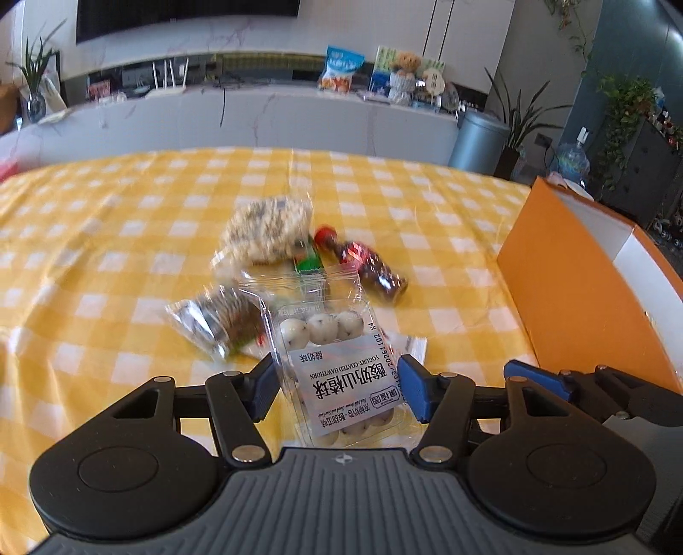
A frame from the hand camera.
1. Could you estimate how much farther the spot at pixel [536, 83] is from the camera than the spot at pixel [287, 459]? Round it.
Approximately 140 cm
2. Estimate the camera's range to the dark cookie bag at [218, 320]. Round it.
Approximately 19 cm
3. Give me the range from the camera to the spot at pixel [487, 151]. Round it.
Approximately 133 cm
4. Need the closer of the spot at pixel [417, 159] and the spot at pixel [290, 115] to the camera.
The spot at pixel [290, 115]
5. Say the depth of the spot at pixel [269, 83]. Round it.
Approximately 136 cm
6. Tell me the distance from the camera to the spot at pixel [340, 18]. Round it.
Approximately 116 cm
